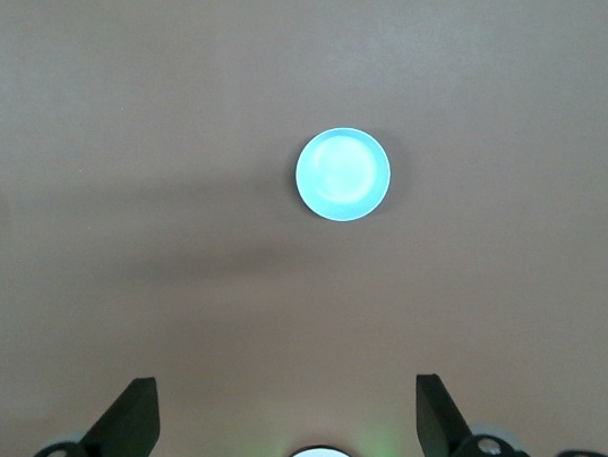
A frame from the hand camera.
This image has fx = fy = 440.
Find a blue bowl and give the pixel. If it isn't there, say not visible.

column 342, row 174

